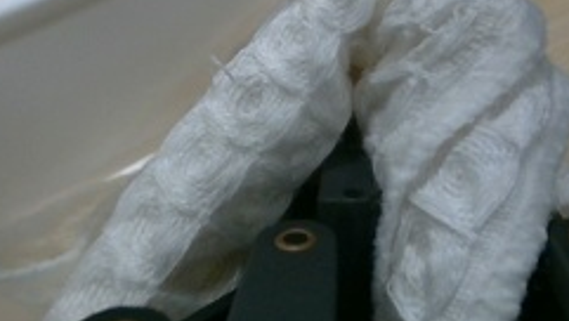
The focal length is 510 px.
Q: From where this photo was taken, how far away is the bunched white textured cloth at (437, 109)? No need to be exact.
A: The z-distance from the camera to the bunched white textured cloth at (437, 109) is 75 millimeters.
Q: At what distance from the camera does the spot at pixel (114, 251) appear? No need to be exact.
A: Seen from the camera, the spot at pixel (114, 251) lies at a depth of 88 millimeters.
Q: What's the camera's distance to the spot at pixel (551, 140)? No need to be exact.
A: The spot at pixel (551, 140) is at a depth of 73 millimeters.
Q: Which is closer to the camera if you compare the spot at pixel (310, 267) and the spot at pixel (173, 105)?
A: Measured from the camera, the closer of the spot at pixel (310, 267) and the spot at pixel (173, 105) is the spot at pixel (310, 267).
